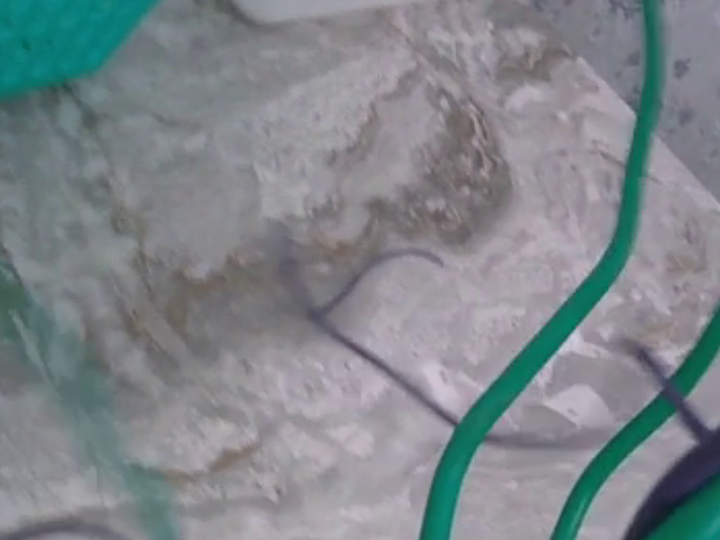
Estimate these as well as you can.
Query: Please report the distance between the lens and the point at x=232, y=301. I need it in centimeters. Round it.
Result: 27 cm
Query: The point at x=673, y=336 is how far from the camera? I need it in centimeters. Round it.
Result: 38 cm
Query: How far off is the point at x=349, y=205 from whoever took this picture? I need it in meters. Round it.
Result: 0.33 m
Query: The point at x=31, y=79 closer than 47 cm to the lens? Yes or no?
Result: yes
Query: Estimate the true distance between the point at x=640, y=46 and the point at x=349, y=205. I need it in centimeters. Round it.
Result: 32 cm
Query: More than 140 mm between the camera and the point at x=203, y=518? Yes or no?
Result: yes
